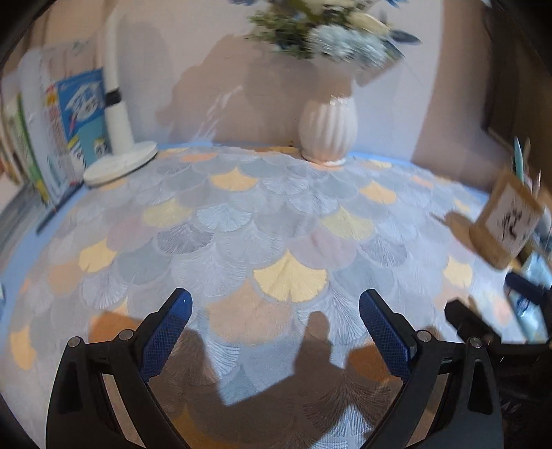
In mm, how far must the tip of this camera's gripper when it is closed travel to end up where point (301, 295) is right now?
26

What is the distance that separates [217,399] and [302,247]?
0.433 ft

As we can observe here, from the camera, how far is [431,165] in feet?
1.18

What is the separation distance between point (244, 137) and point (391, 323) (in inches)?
14.46

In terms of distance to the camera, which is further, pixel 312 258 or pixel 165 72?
pixel 165 72

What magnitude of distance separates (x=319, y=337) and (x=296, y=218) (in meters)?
0.11

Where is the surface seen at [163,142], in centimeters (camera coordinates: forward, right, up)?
(35.5, -22.1, 17.7)

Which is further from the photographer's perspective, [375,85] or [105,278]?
[375,85]

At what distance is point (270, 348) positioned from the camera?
116 millimetres

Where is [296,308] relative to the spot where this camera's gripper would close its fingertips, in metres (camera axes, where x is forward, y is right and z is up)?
(0.006, 0.015, -0.018)

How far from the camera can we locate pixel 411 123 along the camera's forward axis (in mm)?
304

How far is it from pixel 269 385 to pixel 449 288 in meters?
0.18

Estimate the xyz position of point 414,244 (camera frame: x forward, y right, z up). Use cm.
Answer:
(18.6, 14.6, -1.4)

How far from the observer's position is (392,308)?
0.444 feet

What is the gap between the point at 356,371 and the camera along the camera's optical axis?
104mm

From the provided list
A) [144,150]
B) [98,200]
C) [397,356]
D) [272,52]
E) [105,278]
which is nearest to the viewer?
[397,356]

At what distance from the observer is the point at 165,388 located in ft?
0.29

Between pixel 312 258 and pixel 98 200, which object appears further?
pixel 98 200

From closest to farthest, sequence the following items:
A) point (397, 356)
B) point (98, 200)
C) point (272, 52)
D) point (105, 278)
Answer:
1. point (397, 356)
2. point (105, 278)
3. point (98, 200)
4. point (272, 52)

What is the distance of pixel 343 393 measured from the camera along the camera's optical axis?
0.09 m

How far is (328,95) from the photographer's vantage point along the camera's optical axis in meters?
0.23

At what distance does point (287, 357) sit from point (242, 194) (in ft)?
0.55

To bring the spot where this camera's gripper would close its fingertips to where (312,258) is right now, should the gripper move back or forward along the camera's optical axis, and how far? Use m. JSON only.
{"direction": "forward", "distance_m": 0.039}

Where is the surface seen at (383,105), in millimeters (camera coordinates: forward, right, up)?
(289, 191, 221)

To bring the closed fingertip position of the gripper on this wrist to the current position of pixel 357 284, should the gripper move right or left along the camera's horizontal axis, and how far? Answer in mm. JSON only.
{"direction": "right", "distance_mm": 65}

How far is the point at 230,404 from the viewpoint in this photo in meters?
0.09

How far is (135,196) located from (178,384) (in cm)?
21.6
